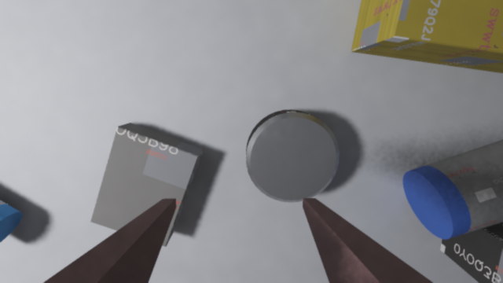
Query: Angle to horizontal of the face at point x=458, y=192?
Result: 37°
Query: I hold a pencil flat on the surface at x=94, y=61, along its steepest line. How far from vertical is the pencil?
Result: 90°
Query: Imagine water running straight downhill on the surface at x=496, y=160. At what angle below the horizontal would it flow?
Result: 63°
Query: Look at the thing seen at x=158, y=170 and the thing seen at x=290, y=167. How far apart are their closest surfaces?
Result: 4.3 cm
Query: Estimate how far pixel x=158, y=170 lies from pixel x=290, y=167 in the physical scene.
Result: 12.2 cm
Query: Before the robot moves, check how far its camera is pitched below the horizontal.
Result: 78°
